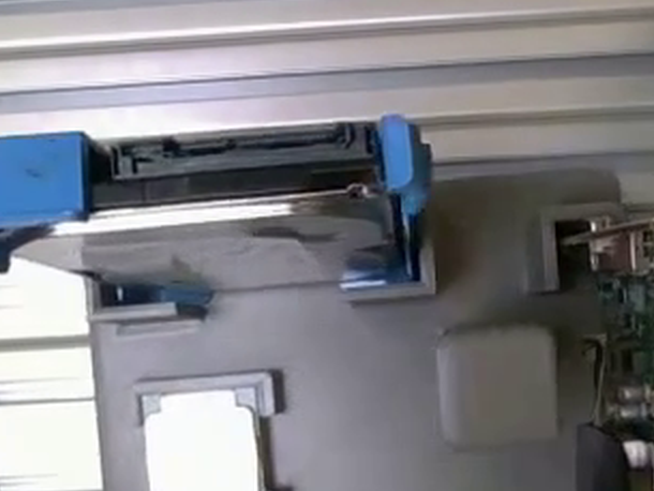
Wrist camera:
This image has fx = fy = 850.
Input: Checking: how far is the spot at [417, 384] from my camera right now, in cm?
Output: 33.3 centimeters
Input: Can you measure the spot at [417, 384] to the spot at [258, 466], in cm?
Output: 7.0 centimeters
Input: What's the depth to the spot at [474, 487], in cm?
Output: 32.5 centimeters
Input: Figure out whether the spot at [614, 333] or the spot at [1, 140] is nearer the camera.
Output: The spot at [1, 140]
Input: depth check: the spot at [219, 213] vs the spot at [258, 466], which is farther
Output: The spot at [258, 466]
